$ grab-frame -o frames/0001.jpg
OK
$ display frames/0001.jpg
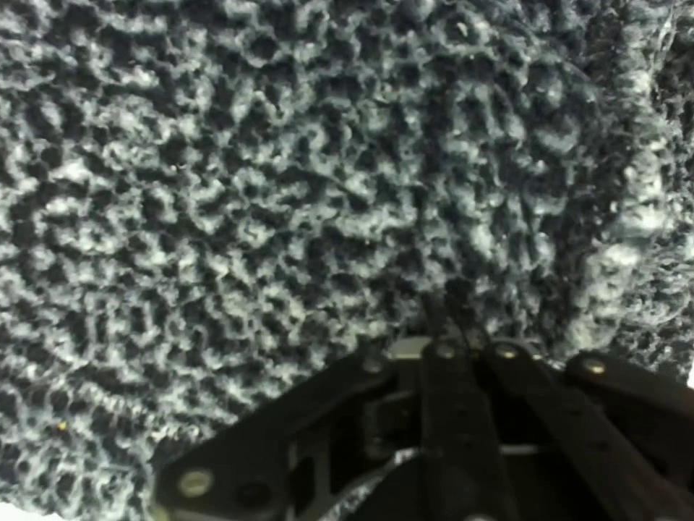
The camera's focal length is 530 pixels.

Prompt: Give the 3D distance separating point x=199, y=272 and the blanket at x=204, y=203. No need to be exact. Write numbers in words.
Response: Two centimetres.

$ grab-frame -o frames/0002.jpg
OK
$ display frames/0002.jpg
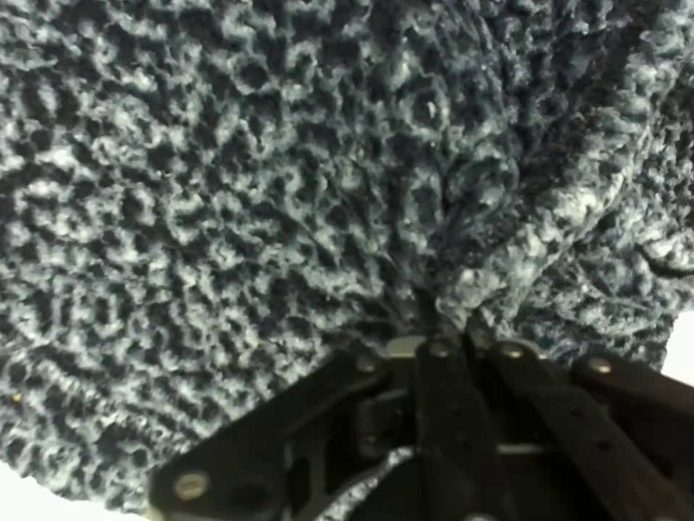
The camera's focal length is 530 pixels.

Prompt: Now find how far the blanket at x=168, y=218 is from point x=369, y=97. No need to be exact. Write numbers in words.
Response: Seven centimetres.

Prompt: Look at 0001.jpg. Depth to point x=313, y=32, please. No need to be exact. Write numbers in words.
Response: Seventeen centimetres.

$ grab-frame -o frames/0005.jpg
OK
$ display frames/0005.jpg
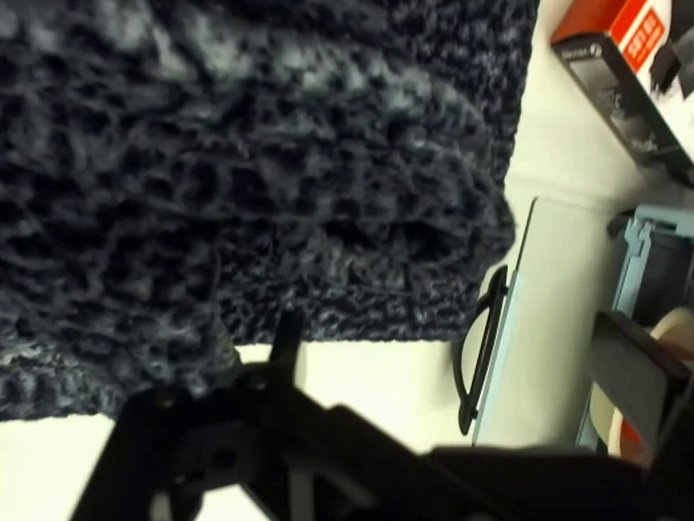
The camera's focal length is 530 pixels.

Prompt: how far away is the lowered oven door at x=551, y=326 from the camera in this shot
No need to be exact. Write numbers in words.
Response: Forty-six centimetres.

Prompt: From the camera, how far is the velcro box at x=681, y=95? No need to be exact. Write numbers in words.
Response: Forty-one centimetres.

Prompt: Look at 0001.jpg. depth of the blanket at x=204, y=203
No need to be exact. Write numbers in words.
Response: Seventeen centimetres.

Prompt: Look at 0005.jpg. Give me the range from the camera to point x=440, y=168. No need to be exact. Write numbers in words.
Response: Sixteen centimetres.

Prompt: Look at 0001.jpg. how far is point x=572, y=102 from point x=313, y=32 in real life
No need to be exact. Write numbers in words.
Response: Eight centimetres.

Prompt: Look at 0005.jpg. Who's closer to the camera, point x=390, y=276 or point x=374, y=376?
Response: Point x=390, y=276.

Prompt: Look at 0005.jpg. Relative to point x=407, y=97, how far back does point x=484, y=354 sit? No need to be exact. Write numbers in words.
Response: Twenty-six centimetres.

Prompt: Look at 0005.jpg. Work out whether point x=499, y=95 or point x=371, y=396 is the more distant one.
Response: Point x=371, y=396.

